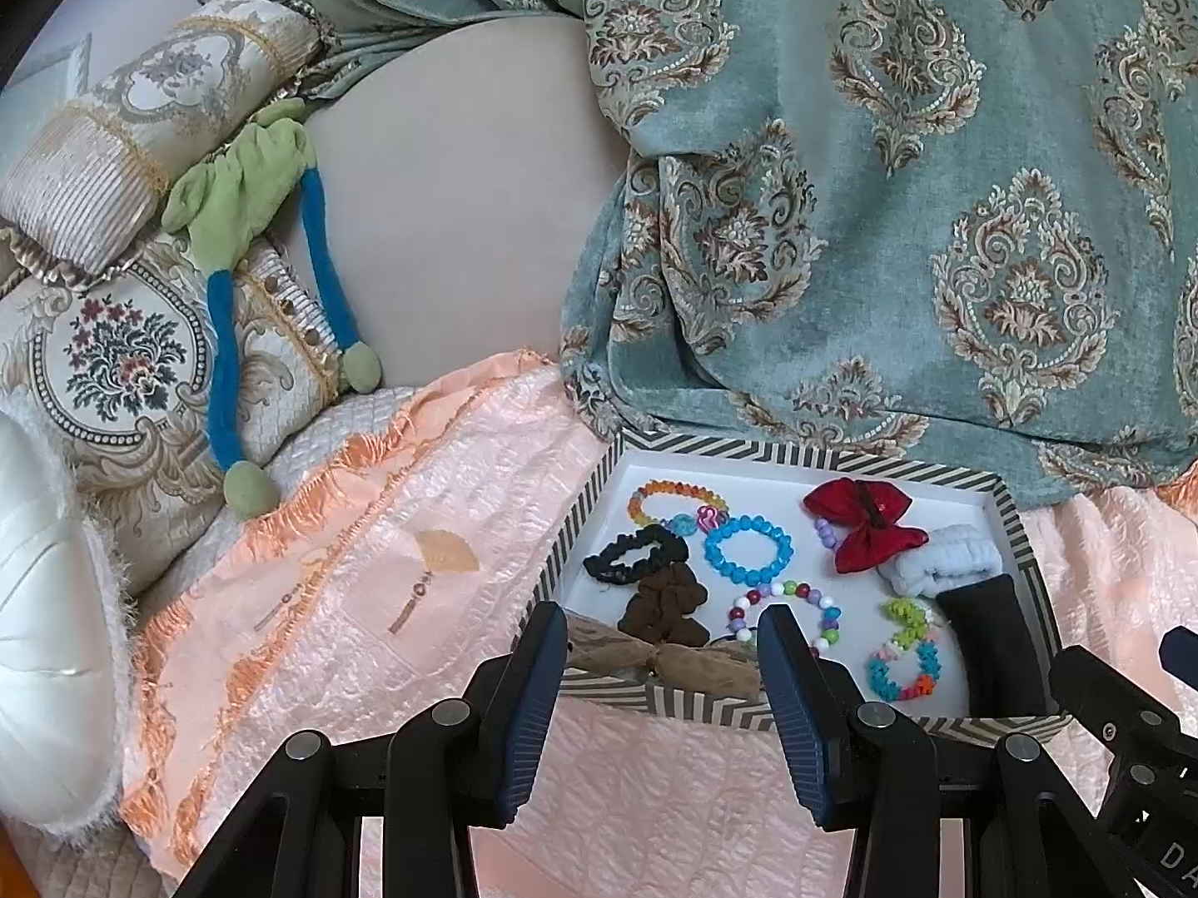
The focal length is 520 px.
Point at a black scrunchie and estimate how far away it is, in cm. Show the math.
Position in the image: (673, 550)
Opposite edges: (590, 574), (679, 536)
Apparent span = sqrt((679 - 590)**2 + (574 - 536)**2) = 97 px
Real span ~ 6.6 cm
Depth = focal length * real span / apparent span = 520 * 6.6 / 97 = 35.4 cm
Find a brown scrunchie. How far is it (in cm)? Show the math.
Position in the image: (663, 603)
Opposite edges: (628, 604), (701, 604)
Apparent span = 701 - 628 = 73 px
Real span ~ 4.5 cm
Depth = focal length * real span / apparent span = 520 * 4.5 / 73 = 32.1 cm
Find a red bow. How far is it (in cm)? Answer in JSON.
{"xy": [867, 505], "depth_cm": 34.7}
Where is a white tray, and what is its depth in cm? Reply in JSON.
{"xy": [760, 479], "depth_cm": 42.0}
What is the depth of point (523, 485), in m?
0.435
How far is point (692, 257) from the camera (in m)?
0.432
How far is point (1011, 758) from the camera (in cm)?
6.1
